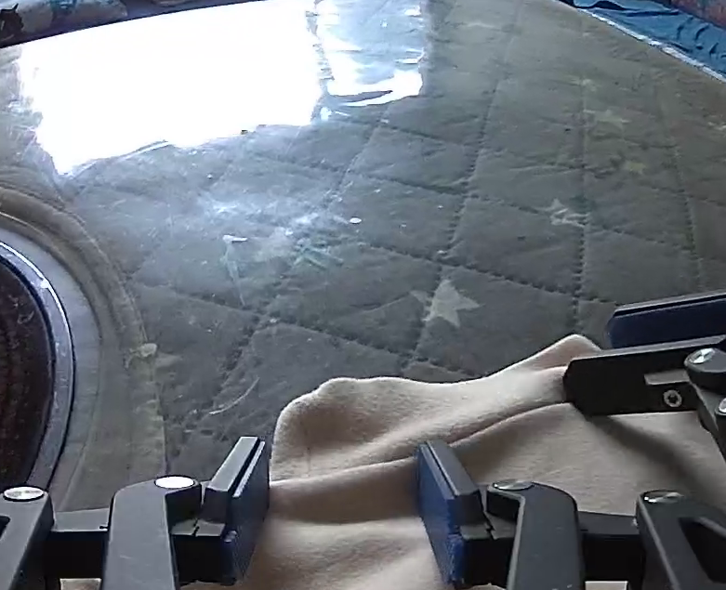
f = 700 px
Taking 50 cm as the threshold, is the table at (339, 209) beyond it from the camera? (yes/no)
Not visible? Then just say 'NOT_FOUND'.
no
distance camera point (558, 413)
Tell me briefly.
Roughly 18.1 cm.
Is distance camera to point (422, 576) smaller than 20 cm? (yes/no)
yes
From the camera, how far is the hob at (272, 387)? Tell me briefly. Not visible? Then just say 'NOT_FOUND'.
NOT_FOUND
